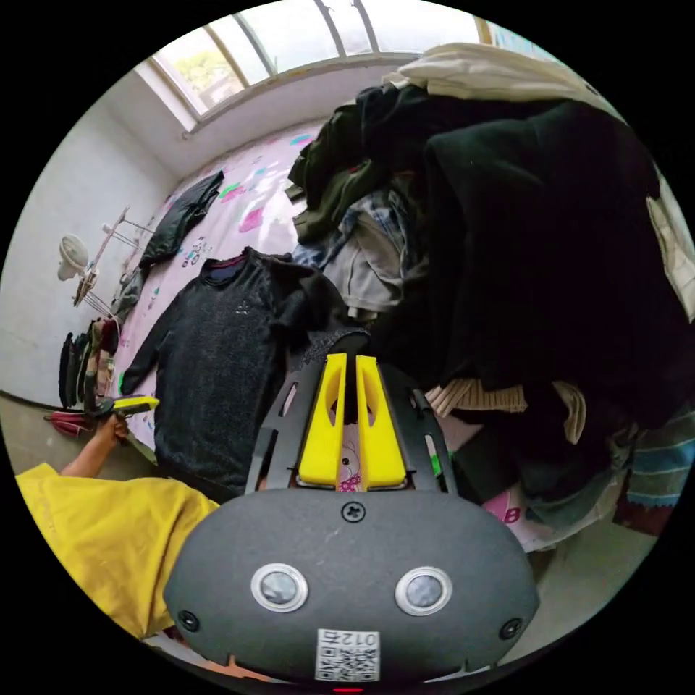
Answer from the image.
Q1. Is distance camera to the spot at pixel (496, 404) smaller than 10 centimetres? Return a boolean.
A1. False

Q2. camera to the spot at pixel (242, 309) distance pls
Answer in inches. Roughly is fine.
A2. About 21 inches from the camera.

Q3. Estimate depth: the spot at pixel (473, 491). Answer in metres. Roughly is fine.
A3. I'd estimate 0.33 metres.

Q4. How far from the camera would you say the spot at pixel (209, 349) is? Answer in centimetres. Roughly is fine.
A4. Maybe 53 centimetres.

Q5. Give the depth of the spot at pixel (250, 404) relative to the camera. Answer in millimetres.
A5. Roughly 469 millimetres.

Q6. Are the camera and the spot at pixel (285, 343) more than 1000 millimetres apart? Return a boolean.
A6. False

